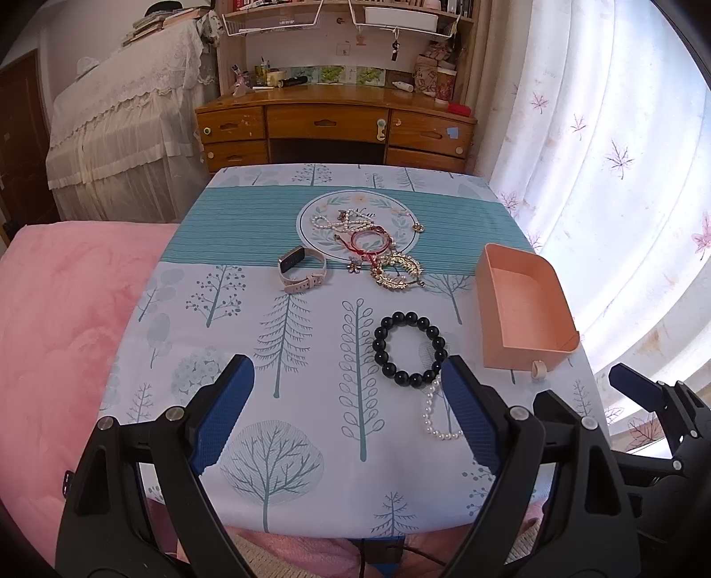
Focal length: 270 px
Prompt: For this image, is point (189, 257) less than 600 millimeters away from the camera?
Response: Yes.

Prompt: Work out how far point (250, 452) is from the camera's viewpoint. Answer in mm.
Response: 211 millimeters.

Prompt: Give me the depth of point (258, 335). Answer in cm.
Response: 29.9 centimeters.

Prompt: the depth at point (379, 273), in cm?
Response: 36.1 centimeters.

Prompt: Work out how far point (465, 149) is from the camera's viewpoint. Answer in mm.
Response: 945 millimeters.

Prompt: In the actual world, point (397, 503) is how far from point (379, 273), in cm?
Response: 27.7 centimeters.

